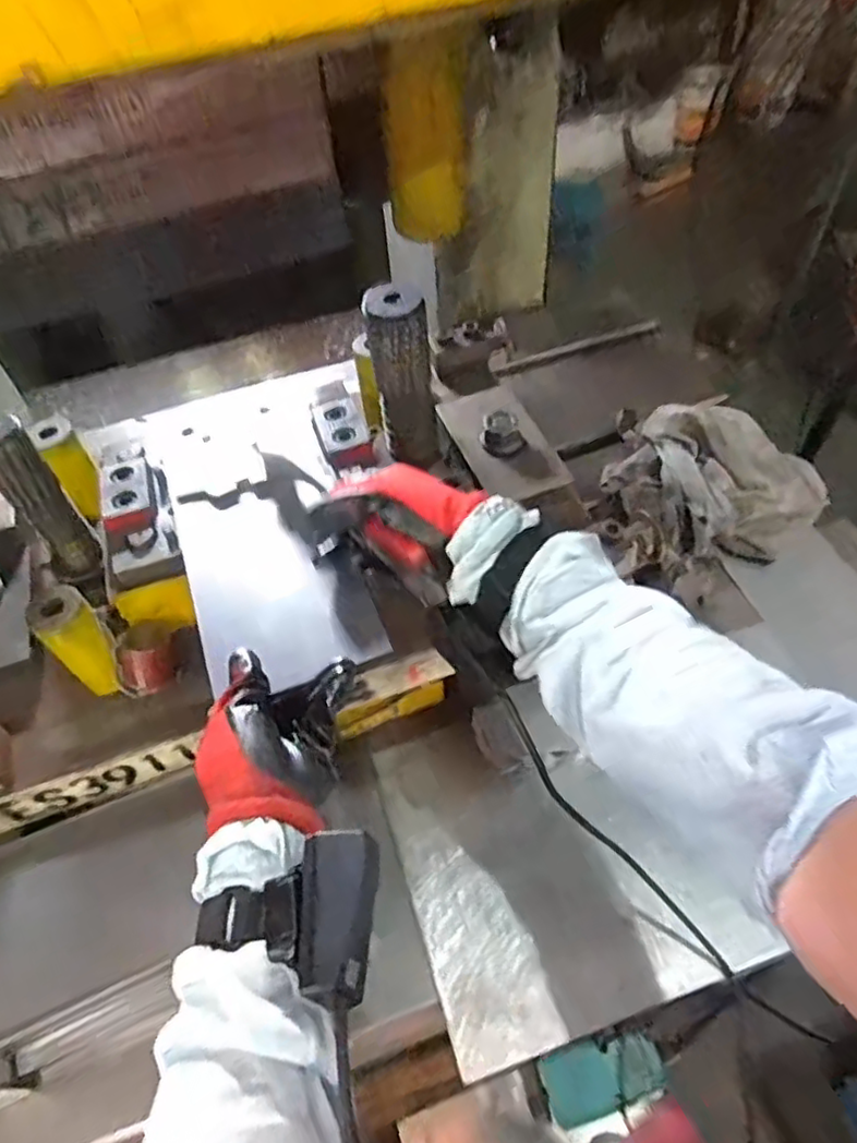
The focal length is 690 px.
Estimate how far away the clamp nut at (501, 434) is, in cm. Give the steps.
Edges: (503, 410), (503, 459)
Physical span ≈ 4.7 cm
Span in the image = 459 - 410 = 49 px
Depth = focal length × physical span / span in the image = 690 × 4.7 / 49 = 66.2 cm
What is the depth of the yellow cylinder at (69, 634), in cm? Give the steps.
Edges: (39, 599), (122, 690)
Physical span ≈ 9.2 cm
Span in the image = √((122 - 39)² + (690 - 599)²) = 123 px
Depth = focal length × physical span / span in the image = 690 × 9.2 / 123 = 51.6 cm
